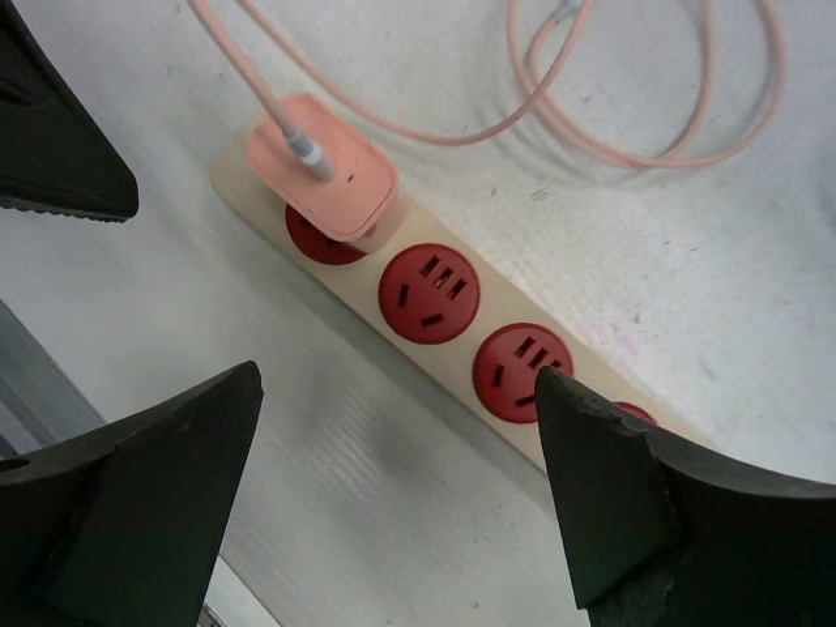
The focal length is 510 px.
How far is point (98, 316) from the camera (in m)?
0.22
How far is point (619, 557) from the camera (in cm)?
8.9
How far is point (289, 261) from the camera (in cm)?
21.6
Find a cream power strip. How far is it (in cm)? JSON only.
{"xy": [503, 340], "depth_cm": 18.6}
